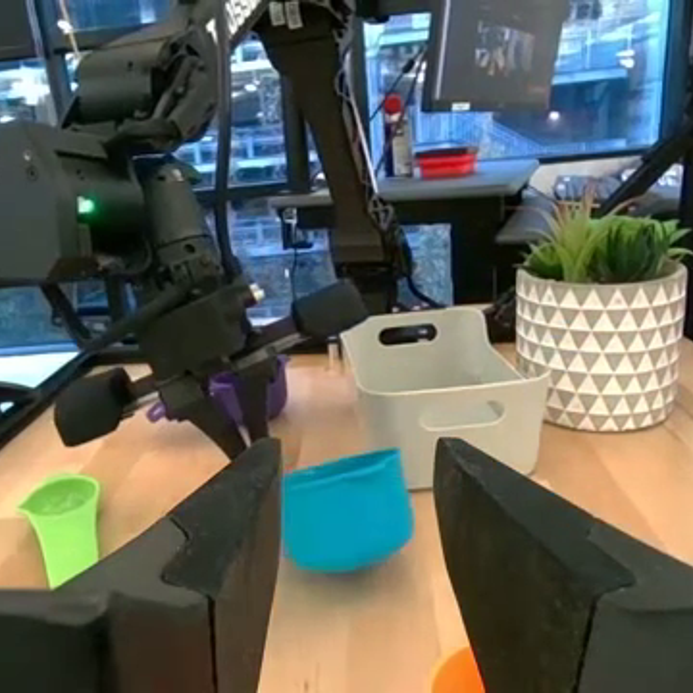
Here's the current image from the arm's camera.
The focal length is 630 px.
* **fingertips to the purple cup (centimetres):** 28.3
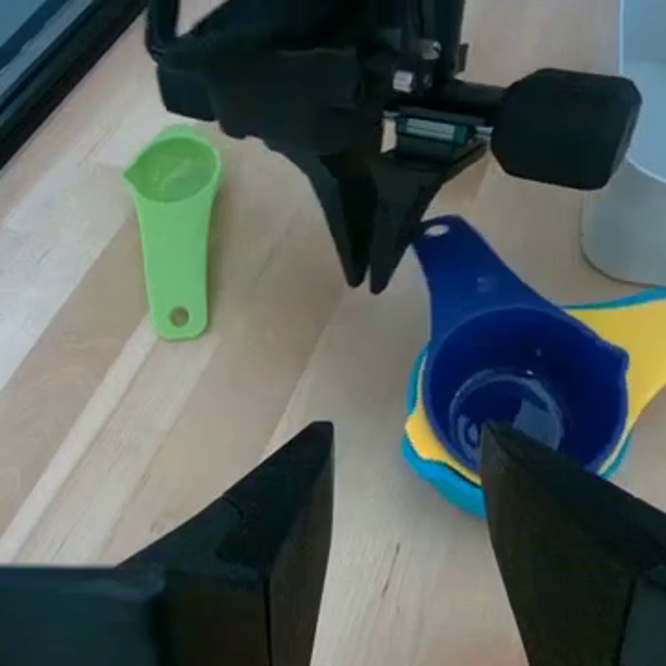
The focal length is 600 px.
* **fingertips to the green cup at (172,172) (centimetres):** 29.7
